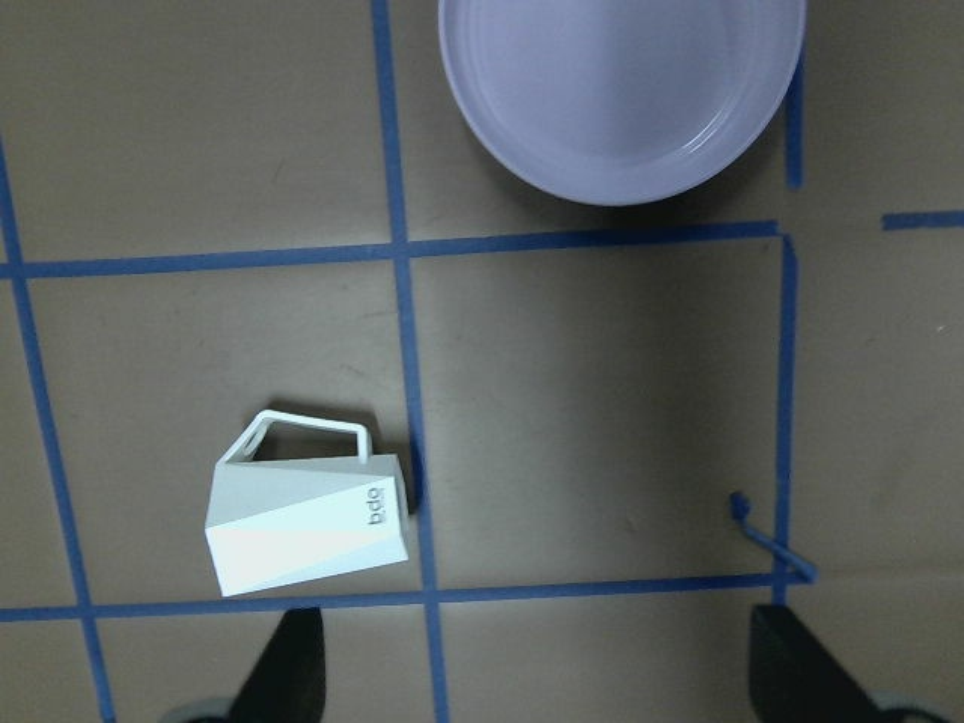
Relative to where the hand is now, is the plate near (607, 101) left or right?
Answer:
Pretty sure it's right.
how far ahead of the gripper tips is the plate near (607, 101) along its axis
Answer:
Estimated 262 mm.
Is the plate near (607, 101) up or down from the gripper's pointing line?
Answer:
Go up.
